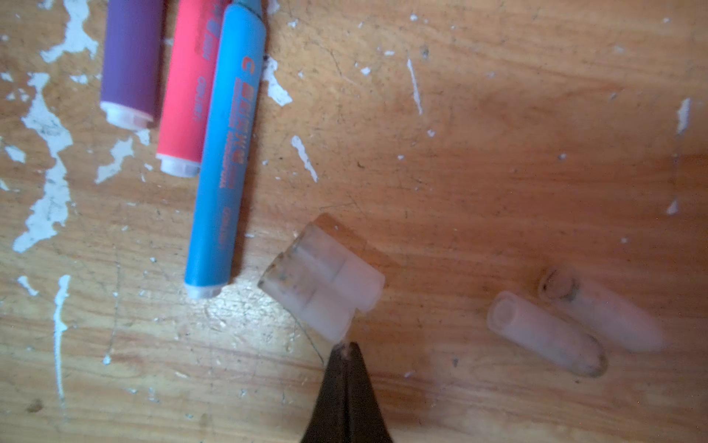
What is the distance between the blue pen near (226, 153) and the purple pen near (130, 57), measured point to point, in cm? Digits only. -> 4.7
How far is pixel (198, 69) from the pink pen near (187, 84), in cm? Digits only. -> 0.6
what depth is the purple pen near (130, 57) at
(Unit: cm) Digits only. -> 8.9
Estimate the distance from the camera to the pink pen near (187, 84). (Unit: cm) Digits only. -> 8.8
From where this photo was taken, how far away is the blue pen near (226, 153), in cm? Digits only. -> 8.8
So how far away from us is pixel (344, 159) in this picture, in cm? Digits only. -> 10.0
